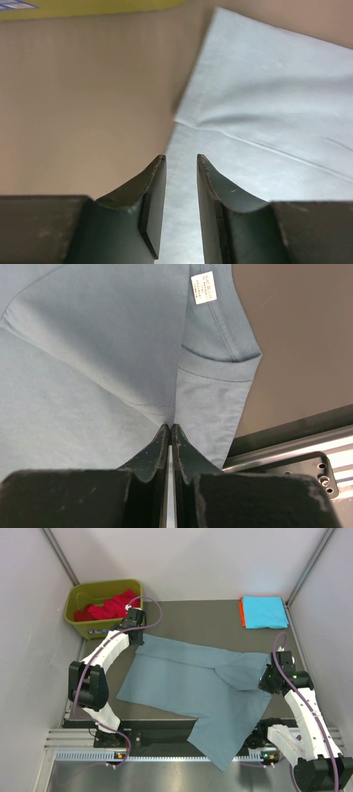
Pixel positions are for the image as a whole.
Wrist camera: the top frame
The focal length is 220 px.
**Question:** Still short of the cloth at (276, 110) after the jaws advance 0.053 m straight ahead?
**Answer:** Yep

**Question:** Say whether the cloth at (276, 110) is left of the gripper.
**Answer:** Nope

